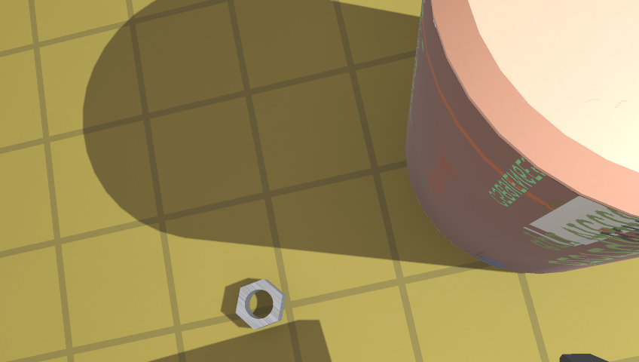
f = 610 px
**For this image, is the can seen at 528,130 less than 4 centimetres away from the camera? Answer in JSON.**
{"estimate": false}

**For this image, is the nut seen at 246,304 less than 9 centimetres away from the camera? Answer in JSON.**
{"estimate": false}

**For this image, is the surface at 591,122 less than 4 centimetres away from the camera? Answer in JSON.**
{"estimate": false}

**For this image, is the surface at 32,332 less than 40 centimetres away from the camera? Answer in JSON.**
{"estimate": true}

